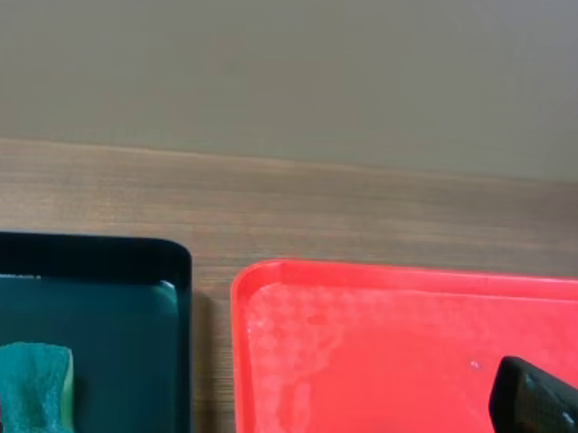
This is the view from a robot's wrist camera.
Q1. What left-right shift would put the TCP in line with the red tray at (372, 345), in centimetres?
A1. Right 9.0 centimetres

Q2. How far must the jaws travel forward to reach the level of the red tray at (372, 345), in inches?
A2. 8.0 inches

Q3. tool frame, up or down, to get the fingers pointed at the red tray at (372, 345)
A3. Down

